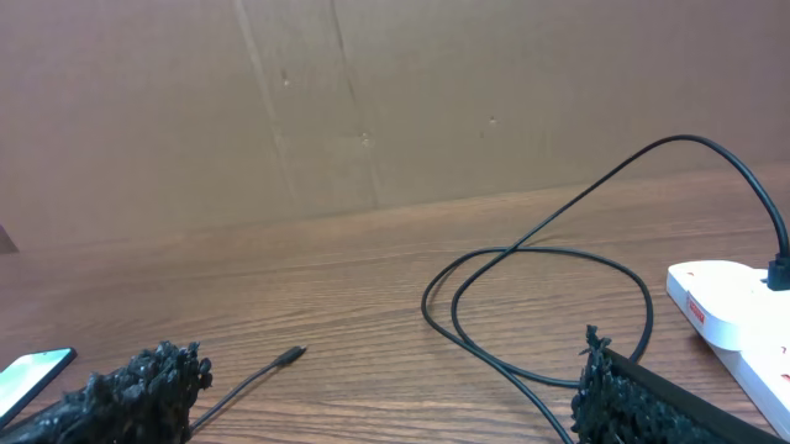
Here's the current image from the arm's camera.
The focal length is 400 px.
* **the stubby black connector at (780, 265) left-right relation to gripper:** right
* **fingertips to the stubby black connector at (780, 265) along approach axis:** 0.162m
